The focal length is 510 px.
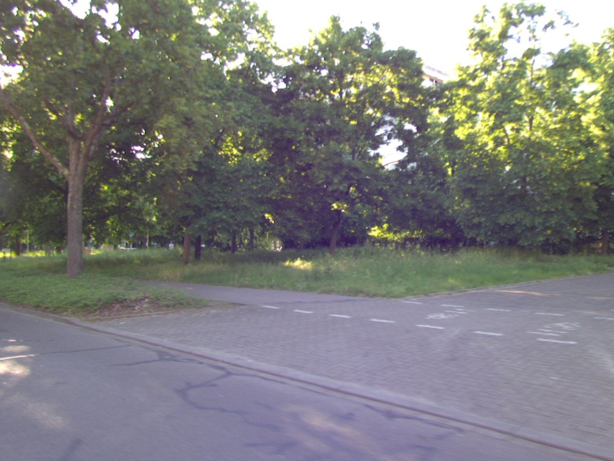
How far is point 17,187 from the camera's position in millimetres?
28005

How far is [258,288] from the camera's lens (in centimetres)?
1537

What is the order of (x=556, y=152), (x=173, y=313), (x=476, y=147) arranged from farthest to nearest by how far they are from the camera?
1. (x=476, y=147)
2. (x=556, y=152)
3. (x=173, y=313)

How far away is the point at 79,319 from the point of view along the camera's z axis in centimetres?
1132

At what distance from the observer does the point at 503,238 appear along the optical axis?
2060 cm

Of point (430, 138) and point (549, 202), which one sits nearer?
point (549, 202)

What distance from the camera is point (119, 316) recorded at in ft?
36.9

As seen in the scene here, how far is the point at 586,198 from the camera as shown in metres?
21.6

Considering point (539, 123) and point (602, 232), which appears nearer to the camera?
point (539, 123)

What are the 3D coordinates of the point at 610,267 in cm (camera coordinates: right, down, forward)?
(1414, 165, 2294)

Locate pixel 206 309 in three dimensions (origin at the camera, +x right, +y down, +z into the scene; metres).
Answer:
(-2.18, 1.70, 11.45)

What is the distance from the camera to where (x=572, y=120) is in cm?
2067

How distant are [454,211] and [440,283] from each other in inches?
426

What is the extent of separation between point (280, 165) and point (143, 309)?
10.4 meters

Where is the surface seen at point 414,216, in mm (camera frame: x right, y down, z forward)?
(4426, -562, 20865)

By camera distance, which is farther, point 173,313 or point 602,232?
point 602,232

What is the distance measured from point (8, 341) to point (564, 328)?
8977mm

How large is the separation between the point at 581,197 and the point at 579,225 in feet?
4.93

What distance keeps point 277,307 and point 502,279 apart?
311 inches

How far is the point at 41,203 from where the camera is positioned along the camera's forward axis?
3156 cm

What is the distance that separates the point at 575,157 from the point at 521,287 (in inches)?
318

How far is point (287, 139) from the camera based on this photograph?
19404mm

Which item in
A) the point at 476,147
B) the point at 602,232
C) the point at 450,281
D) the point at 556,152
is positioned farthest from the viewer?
the point at 602,232
